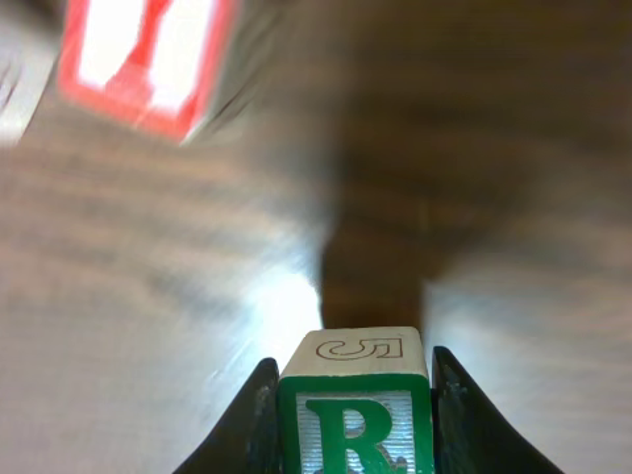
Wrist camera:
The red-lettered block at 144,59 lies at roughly 8.1 cm from the camera.
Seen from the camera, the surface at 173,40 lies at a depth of 7.9 cm.
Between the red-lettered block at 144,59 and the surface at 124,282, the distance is 7.3 cm.
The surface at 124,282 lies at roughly 13.2 cm from the camera.
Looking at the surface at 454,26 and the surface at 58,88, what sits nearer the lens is the surface at 454,26.
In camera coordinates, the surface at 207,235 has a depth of 12.2 cm.
